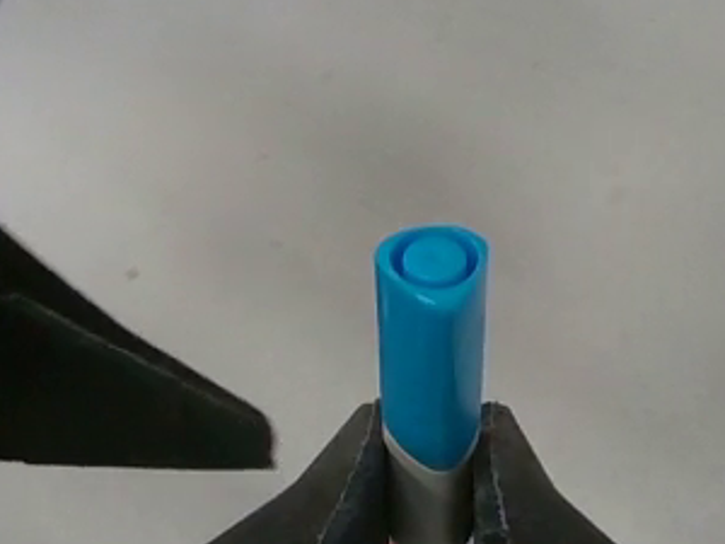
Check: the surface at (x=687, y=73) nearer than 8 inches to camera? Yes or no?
No
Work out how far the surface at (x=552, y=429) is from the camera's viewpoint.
13.2 inches
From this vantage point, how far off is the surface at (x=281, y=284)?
17.1 inches
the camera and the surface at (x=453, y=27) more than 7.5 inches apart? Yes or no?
Yes
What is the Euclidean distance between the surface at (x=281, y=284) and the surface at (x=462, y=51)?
5.1 inches
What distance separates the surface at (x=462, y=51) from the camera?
15.6 inches
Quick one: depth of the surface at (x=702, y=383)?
11.9 inches
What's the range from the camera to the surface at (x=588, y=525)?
3.7 inches
